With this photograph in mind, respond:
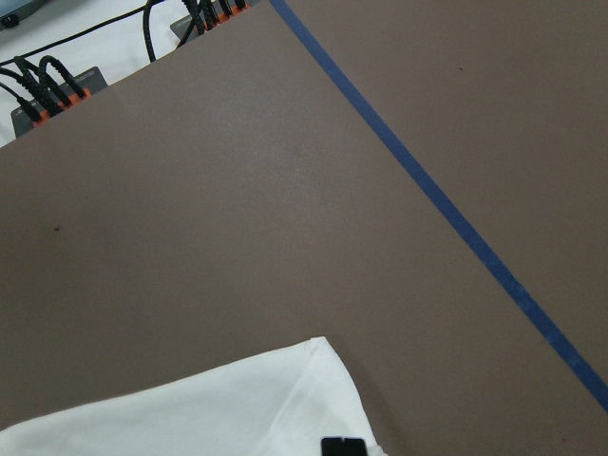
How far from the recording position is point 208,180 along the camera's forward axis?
29.3cm

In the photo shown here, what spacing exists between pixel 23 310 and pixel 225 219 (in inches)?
5.30

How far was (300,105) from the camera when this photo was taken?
0.31 m

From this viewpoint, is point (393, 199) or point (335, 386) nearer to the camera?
point (335, 386)

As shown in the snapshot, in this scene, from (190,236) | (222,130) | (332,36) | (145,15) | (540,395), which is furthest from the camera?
(145,15)

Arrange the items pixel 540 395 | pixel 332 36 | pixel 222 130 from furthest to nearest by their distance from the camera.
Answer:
pixel 332 36 → pixel 222 130 → pixel 540 395

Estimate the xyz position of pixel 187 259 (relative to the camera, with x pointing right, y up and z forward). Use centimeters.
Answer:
(-7.4, -2.1, 27.5)

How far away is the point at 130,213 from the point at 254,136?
9.7 centimetres

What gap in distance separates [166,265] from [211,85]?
0.14 m

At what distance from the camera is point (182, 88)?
0.32 metres

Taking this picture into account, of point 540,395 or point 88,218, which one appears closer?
point 540,395

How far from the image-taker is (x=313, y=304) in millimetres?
263

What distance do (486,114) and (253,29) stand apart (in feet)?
0.60

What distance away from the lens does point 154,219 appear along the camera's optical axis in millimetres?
285

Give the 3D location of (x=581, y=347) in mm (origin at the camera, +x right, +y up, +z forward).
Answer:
(157, -69, 248)

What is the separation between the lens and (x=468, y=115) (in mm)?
301

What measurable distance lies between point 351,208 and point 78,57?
35.2cm

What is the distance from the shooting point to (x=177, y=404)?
0.25 metres

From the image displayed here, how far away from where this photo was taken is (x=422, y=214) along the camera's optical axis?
0.28m

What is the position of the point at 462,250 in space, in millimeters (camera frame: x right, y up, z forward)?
(96, -15, 270)

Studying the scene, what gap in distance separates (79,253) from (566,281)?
0.986ft

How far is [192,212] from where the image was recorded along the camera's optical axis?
0.939 ft

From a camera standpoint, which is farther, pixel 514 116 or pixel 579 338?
pixel 514 116
